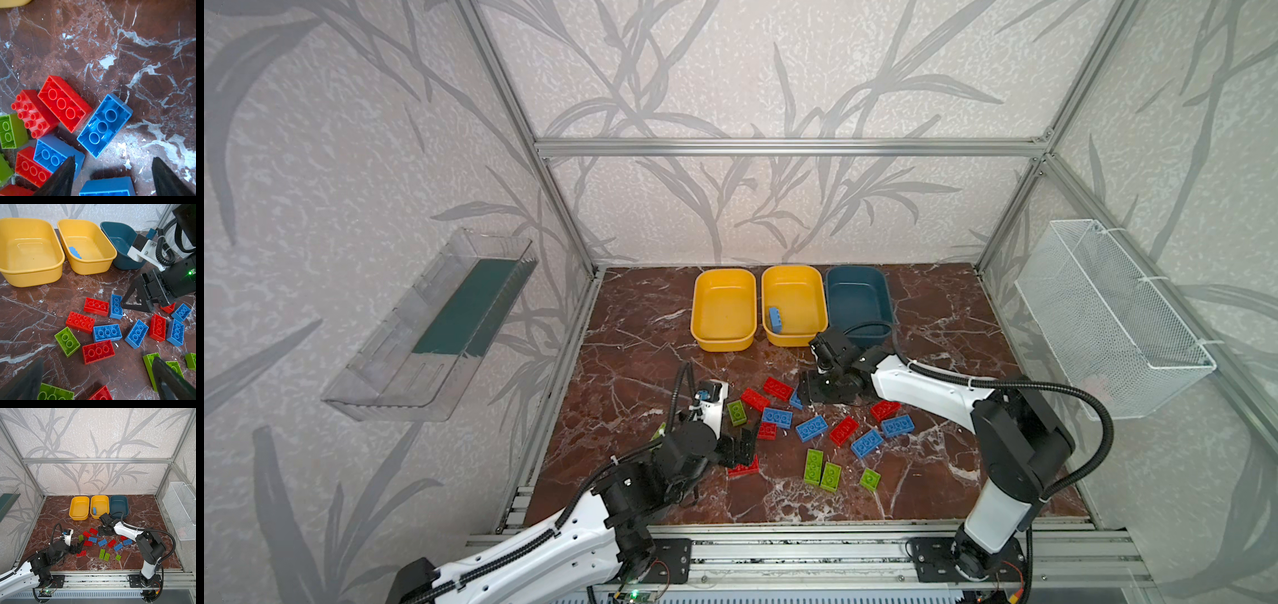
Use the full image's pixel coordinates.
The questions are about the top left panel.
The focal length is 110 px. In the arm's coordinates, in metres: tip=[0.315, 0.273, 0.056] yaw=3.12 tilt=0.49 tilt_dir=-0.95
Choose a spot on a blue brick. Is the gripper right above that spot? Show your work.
Blue brick: pixel (104, 125)
Where the gripper would land: (122, 138)
Offset right in the picture ≈ -0.017 m
Offset up in the picture ≈ 0.019 m
Picture right, in the arm's axes = (cos(yaw), sin(yaw)) = (cos(3.12), sin(3.12)) = (-1.000, 0.022)
Picture up, in the arm's axes = (-sin(yaw), cos(yaw)) = (-0.022, -1.000)
Move = offset right * picture right + offset up * picture up = -0.017 * (-1.000, 0.022) + 0.019 * (-0.022, -1.000) = (0.017, -0.019) m
Goal = tip + move = (0.315, 0.273) + (0.017, -0.019) = (0.332, 0.254) m
Length of the move = sqrt(0.017^2 + (-0.019)^2) = 0.025 m
Lined up (within 0.02 m)? 0.025 >= 0.02, so no
